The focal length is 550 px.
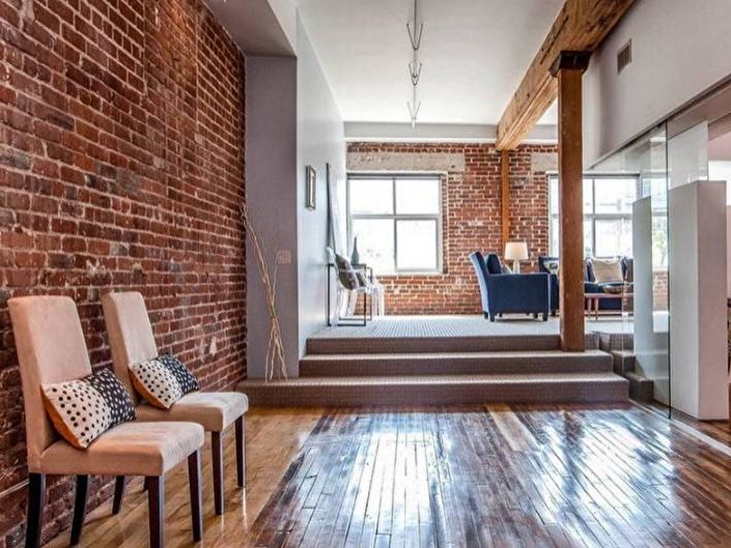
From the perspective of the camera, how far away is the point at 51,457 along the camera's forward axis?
2064mm

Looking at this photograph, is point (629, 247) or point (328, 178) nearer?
point (629, 247)

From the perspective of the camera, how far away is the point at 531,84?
21.2 ft

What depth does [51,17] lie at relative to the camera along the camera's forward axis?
243cm

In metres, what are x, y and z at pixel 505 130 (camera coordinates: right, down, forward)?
(2.13, -2.19, 8.38)

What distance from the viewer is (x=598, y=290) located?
813cm

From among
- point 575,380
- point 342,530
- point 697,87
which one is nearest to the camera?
point 342,530

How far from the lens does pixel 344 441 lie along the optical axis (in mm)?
3837

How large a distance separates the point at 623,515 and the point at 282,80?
174 inches

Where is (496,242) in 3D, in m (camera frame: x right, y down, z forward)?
(2.30, -0.55, 9.70)

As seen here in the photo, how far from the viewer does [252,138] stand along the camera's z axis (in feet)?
17.1

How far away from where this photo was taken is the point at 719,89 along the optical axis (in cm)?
354

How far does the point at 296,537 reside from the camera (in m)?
2.41

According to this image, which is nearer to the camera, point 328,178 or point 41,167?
point 41,167

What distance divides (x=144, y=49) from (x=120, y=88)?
424mm

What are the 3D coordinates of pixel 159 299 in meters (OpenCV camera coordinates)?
(-1.27, 0.16, 3.45)

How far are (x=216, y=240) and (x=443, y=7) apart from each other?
2.93 metres

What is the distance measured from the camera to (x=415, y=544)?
2.32 metres

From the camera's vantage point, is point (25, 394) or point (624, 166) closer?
point (25, 394)

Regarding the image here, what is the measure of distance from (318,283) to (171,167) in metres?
3.14

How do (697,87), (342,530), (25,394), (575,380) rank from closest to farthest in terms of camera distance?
(25,394) < (342,530) < (697,87) < (575,380)

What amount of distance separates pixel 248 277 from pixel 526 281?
378 centimetres

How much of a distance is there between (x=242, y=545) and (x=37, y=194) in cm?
170
